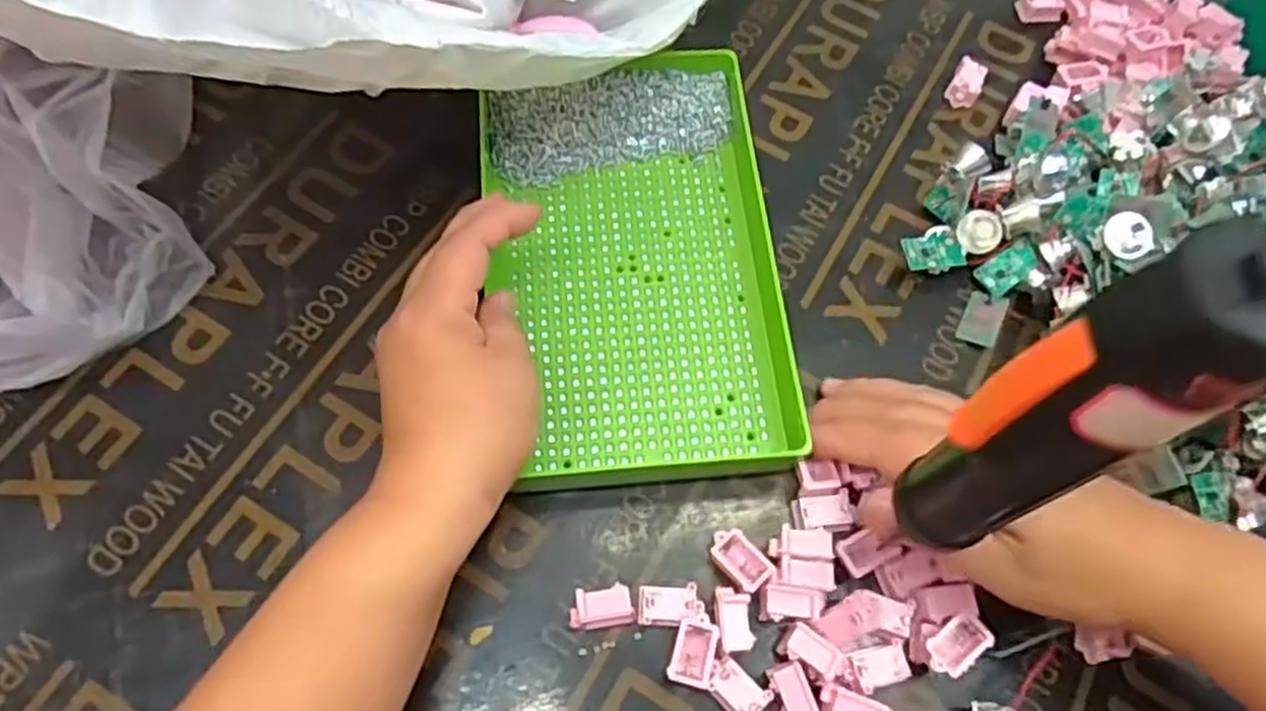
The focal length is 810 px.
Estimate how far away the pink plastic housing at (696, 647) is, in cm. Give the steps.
Edge pixels: (705, 613), (685, 685)
True size ≈ 3.4 cm
Apparent size = √((705 − 685)² + (685 − 613)²) = 75 px
Depth = focal length × true size / apparent size = 810 × 3.4 / 75 = 36.7 cm
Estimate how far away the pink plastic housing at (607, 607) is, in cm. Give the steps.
Edge pixels: (569, 619), (635, 609)
True size ≈ 3.1 cm
Apparent size = √((635 − 569)² + (619 − 609)²) = 67 px
Depth = focal length × true size / apparent size = 810 × 3.1 / 67 = 37.5 cm
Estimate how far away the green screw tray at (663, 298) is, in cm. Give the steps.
Edge pixels: (605, 72), (666, 480)
True size ≈ 22.0 cm
Apparent size = √((666 − 605)² + (480 − 72)²) = 413 px
Depth = focal length × true size / apparent size = 810 × 22.0 / 413 = 43.1 cm
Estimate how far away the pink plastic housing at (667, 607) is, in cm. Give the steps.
Edge pixels: (637, 608), (704, 605)
True size ≈ 3.1 cm
Apparent size = √((704 − 637)² + (608 − 605)²) = 67 px
Depth = focal length × true size / apparent size = 810 × 3.1 / 67 = 37.5 cm
